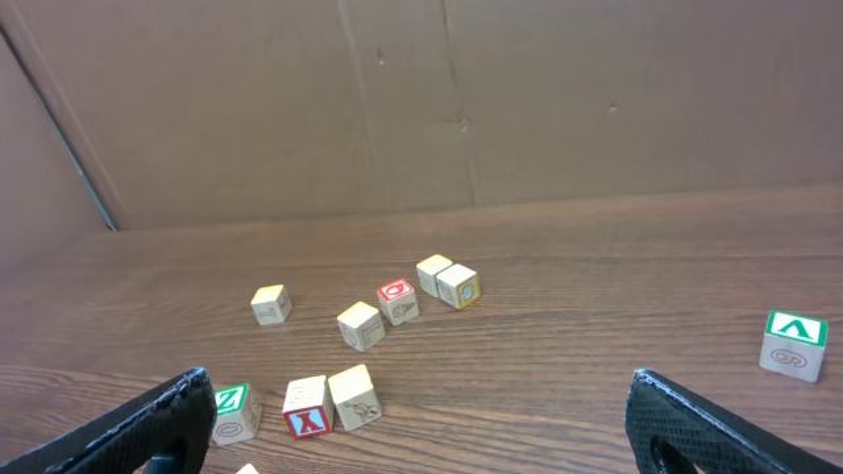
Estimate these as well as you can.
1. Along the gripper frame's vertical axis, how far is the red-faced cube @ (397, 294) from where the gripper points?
15.4 cm down.
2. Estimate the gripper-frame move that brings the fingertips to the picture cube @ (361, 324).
5.2 cm to the left, then 16.3 cm down, then 24.6 cm forward.
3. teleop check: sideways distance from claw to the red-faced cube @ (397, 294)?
2.2 cm to the left.
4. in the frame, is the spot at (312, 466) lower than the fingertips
Yes.
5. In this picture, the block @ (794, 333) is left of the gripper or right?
Right.
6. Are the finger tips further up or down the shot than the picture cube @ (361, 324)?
Down.
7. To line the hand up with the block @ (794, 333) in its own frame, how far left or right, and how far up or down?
24.4 cm to the right, then 10.1 cm down.
